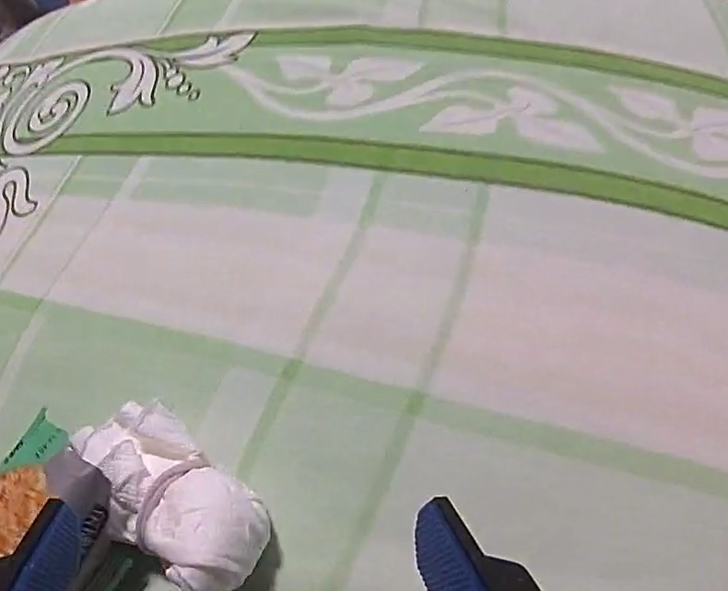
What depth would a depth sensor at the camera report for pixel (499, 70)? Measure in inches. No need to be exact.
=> 10 inches.
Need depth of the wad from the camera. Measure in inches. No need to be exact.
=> 6 inches.
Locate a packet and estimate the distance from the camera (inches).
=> (1, 513), 5 inches
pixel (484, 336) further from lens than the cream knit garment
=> I can't tell, because I don't see any cream knit garment.
